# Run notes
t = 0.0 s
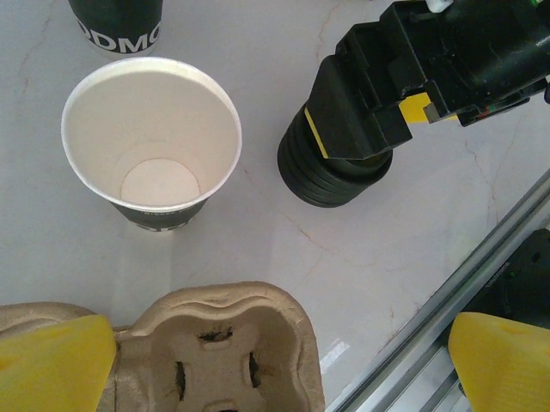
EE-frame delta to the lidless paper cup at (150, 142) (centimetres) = left by 9, up by 1, forward by 17
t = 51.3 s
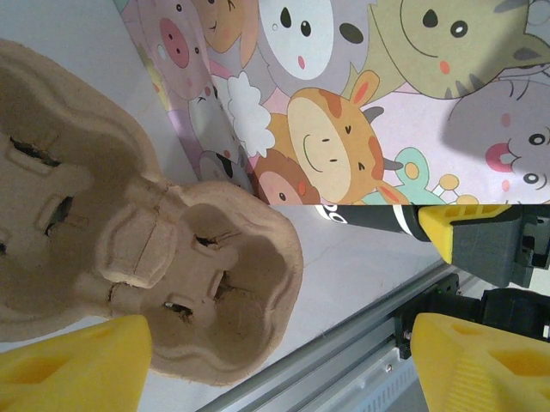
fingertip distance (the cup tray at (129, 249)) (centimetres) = 9
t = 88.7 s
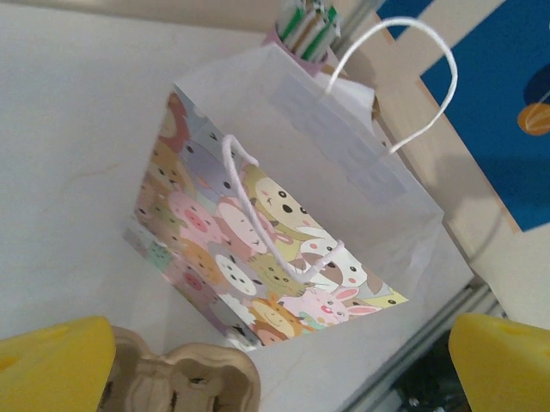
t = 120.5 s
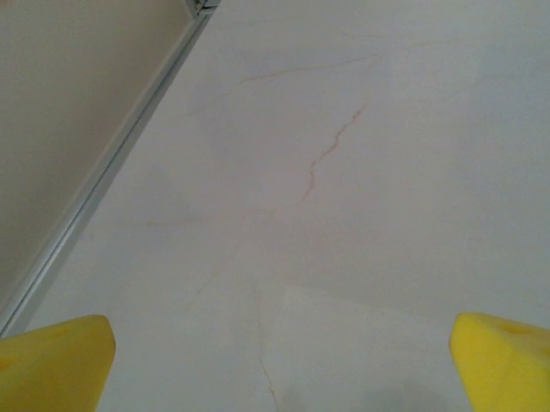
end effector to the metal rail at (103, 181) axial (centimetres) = 24
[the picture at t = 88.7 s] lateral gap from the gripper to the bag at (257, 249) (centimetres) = left by 2
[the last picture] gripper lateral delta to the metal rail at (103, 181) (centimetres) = left by 17
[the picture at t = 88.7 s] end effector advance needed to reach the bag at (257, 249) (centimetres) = 16
